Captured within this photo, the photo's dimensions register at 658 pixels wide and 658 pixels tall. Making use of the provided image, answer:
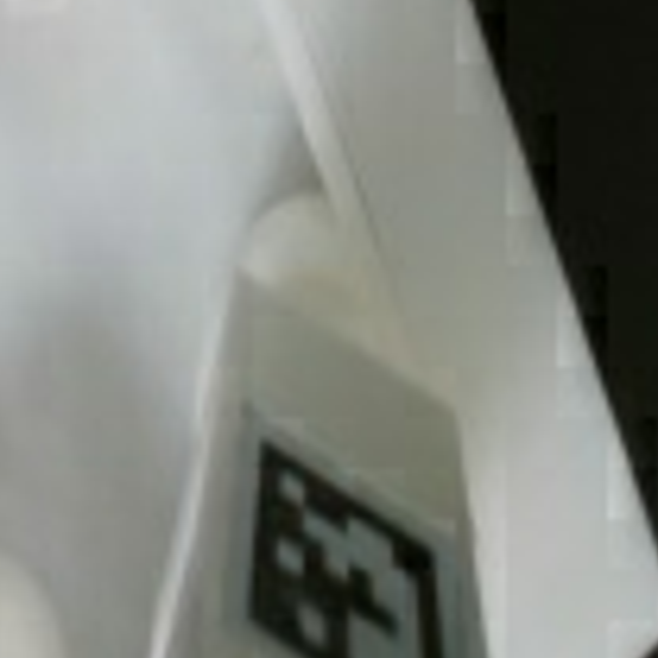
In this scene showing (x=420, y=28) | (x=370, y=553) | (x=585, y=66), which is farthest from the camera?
(x=585, y=66)

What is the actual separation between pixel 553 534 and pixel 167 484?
68mm

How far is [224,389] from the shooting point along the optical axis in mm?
117

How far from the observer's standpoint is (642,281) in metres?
0.17

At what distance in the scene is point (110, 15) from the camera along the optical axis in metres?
0.17

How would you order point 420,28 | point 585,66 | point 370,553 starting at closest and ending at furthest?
1. point 370,553
2. point 420,28
3. point 585,66

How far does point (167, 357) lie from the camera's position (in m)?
0.17

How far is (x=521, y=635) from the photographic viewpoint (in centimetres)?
15.0

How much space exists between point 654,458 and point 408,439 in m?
0.07

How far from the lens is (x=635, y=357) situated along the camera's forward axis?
0.574 feet

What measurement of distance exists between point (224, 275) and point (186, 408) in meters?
0.01

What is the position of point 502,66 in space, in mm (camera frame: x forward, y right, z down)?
(170, 29, -25)

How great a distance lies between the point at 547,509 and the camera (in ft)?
0.49

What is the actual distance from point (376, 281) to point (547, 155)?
1.63 inches

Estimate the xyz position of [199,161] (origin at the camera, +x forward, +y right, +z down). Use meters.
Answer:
(0.172, -0.023, -0.016)

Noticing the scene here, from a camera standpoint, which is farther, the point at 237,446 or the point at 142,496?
the point at 142,496

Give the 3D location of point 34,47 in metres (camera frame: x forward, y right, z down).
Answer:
(0.170, -0.051, -0.028)

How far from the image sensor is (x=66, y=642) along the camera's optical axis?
18.1 centimetres

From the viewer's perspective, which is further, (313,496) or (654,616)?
(654,616)

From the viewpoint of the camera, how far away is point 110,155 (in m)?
0.17

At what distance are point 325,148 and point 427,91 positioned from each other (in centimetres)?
1.5

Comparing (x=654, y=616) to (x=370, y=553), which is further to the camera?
(x=654, y=616)

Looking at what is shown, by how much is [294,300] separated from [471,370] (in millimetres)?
26
